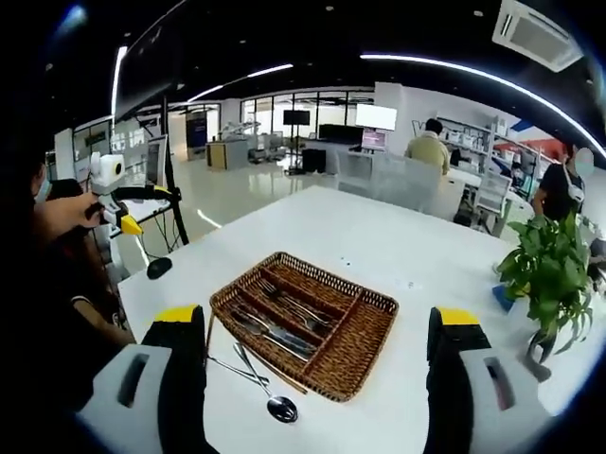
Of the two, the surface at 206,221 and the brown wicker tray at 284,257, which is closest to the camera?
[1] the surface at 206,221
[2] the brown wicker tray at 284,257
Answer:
2
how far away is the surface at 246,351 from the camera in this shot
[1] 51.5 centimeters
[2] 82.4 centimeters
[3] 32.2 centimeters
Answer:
3
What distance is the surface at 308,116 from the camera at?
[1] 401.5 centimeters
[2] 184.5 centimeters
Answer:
1
